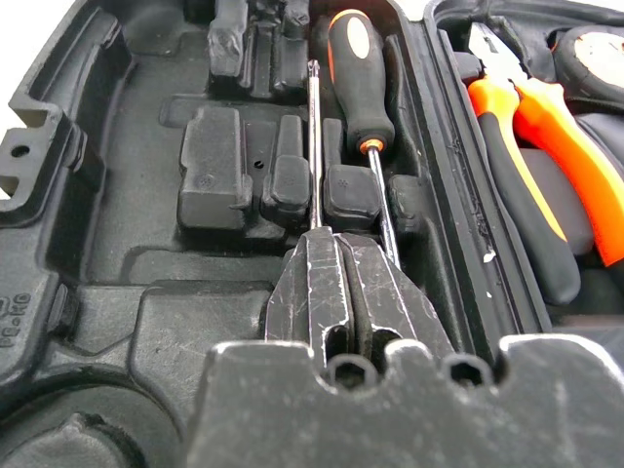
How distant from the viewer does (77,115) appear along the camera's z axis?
12.2 centimetres

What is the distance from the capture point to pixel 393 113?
15.1cm

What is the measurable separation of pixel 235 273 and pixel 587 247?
12.6 cm

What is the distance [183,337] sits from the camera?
87mm

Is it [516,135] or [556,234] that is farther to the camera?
[516,135]

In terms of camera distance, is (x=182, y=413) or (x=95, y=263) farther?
(x=95, y=263)

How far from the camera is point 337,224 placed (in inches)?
4.77

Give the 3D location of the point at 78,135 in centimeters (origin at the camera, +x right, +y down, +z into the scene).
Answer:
(-7.1, -2.9, 11.8)

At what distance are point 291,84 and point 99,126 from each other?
7.5cm

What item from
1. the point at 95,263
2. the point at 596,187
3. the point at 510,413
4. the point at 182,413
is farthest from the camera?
the point at 596,187

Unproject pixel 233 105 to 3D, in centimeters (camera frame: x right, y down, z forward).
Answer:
(-3.0, -5.2, 15.9)

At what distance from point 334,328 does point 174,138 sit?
0.366 ft

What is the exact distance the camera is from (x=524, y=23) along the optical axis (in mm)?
198

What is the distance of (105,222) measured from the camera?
122 mm

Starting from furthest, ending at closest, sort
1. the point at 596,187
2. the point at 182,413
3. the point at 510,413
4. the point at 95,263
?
1. the point at 596,187
2. the point at 95,263
3. the point at 182,413
4. the point at 510,413

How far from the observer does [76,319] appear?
96mm

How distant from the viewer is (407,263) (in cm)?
12.9

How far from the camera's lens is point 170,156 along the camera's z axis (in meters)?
0.140

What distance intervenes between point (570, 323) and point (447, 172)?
0.058 meters

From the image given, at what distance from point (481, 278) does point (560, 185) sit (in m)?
0.074

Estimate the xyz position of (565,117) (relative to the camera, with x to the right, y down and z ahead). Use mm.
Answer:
(109, -47, 158)

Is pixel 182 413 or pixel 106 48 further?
pixel 106 48
